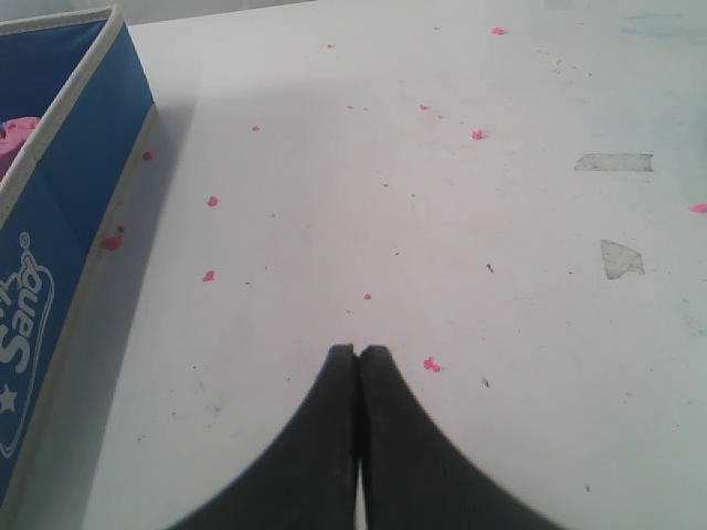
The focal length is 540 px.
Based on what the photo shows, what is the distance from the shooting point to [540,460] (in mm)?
237

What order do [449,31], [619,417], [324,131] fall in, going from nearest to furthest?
1. [619,417]
2. [324,131]
3. [449,31]

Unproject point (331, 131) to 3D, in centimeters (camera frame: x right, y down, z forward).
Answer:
(-1.7, -8.9, 44.3)

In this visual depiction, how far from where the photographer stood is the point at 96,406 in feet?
0.916

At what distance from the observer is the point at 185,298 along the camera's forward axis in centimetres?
32.6

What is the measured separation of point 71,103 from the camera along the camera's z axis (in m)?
0.337

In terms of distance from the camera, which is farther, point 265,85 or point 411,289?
point 265,85

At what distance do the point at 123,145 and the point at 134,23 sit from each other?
12.55 inches

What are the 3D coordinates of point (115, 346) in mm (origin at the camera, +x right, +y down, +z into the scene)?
(-132, 58, 306)

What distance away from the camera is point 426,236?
1.128 ft

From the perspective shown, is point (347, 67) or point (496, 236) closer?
point (496, 236)

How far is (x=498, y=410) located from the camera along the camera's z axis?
256 mm

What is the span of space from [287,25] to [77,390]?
451 mm

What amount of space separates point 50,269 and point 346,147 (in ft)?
0.732

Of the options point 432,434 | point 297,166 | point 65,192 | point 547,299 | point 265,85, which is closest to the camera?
point 432,434

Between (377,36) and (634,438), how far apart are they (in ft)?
1.475

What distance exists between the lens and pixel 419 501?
64 mm

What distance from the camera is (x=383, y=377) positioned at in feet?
0.325

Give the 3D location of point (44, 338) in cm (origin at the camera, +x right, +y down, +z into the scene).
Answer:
(-15.9, 5.0, 28.4)

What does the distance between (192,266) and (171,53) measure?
33.2cm

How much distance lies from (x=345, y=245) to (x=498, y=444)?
0.495ft

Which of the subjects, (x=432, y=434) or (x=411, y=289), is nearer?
(x=432, y=434)

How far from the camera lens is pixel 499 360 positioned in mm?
275
